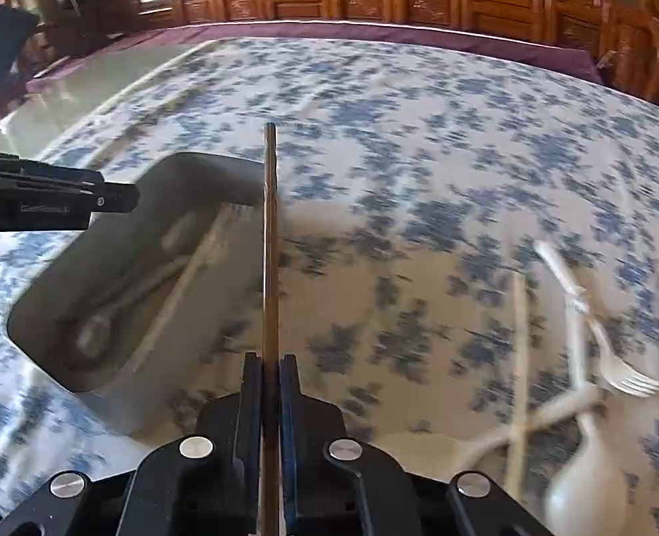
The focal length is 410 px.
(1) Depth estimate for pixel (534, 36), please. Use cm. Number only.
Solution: 100
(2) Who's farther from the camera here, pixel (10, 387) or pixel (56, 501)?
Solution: pixel (10, 387)
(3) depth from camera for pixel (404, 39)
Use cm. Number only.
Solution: 101
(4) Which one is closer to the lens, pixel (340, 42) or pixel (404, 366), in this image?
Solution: pixel (404, 366)
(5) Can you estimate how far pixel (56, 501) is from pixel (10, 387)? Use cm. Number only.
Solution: 26
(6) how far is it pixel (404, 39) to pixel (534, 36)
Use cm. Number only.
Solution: 42
